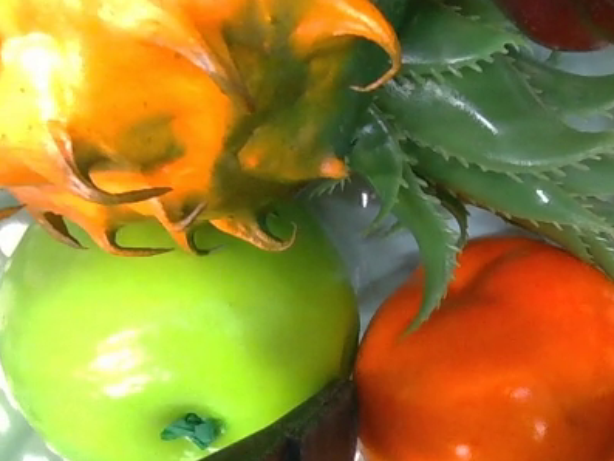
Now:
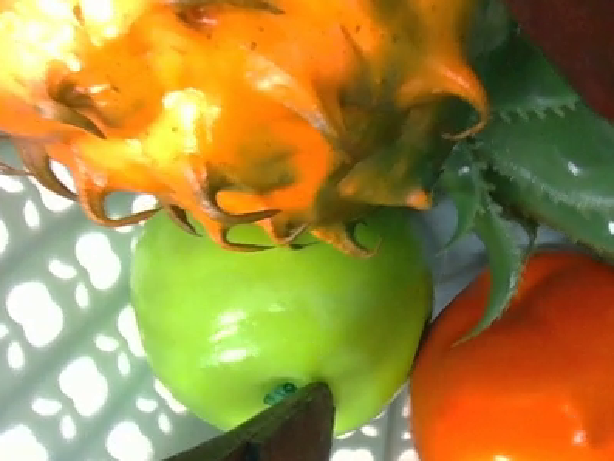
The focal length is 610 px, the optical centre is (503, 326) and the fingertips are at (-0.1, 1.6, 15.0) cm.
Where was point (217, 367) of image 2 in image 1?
[110, 405]
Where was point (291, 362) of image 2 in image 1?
[199, 390]
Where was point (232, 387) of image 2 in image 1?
[131, 429]
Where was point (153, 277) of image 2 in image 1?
[20, 311]
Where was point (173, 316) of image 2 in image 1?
[48, 354]
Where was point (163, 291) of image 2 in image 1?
[34, 327]
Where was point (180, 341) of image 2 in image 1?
[55, 382]
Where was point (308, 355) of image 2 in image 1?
[219, 379]
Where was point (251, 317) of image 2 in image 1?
[147, 340]
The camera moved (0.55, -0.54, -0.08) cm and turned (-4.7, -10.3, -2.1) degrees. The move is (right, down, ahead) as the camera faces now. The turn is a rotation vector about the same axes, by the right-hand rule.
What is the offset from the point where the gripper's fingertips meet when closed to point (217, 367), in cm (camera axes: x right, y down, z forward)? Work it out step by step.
Match in image 1: (110, 405)
Lens distortion: too large to triangulate
Depth by eye ≈ 13.6 cm
Right of the camera = (x − centre x) × depth / focal length = (217 − 503) × 13.6 / 610 = -6.4 cm
Down from the camera = (y − centre y) × depth / focal length = (367 − 326) × 13.6 / 610 = 0.9 cm
Offset = (right, down, depth) − fingertips = (-6.4, 0.9, 13.6) − (-0.1, 1.6, 15.0) = (-6.3, -0.7, -1.4) cm
Between the fingers? no
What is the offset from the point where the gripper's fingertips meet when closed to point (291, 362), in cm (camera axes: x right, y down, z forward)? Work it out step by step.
Match in image 1: (199, 390)
Lens distortion: too large to triangulate
Depth by eye ≈ 14.0 cm
Right of the camera = (x − centre x) × depth / focal length = (291 − 503) × 14.0 / 610 = -4.9 cm
Down from the camera = (y − centre y) × depth / focal length = (362 − 326) × 14.0 / 610 = 0.8 cm
Offset = (right, down, depth) − fingertips = (-4.9, 0.8, 14.0) − (-0.1, 1.6, 15.0) = (-4.8, -0.8, -1.0) cm
Between the fingers? maybe
